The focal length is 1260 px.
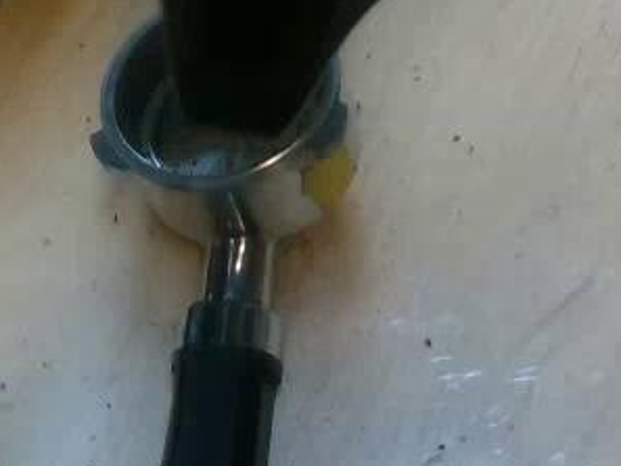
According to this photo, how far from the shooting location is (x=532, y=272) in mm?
320

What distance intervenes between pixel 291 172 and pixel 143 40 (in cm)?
5.0

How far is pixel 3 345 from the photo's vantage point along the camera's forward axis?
0.324 metres

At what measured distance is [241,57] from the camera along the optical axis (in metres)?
0.207

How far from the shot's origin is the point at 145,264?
1.082ft

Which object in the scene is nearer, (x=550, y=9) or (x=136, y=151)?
(x=136, y=151)

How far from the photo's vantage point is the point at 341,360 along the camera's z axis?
1.032ft

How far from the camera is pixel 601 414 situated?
30.3cm

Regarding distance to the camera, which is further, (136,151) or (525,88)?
(525,88)

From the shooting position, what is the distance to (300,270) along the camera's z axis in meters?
0.325

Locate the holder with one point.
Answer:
(218, 149)

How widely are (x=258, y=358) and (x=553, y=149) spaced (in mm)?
99

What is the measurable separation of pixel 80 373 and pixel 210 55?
0.135 m

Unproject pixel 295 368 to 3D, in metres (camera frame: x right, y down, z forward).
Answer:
(-0.004, 0.034, 0.315)

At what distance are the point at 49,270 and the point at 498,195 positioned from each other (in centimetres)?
11.8

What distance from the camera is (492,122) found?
1.109 ft

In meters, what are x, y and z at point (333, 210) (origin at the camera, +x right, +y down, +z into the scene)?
(0.006, -0.006, 0.331)
